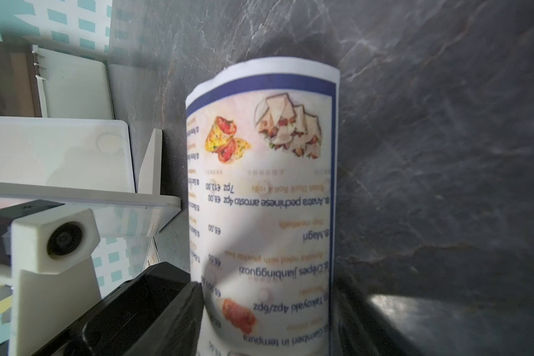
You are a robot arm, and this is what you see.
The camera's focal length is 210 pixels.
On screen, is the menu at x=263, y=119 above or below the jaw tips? above
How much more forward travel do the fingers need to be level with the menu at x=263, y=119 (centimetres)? 1.4 centimetres
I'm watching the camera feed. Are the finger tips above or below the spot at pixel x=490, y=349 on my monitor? above
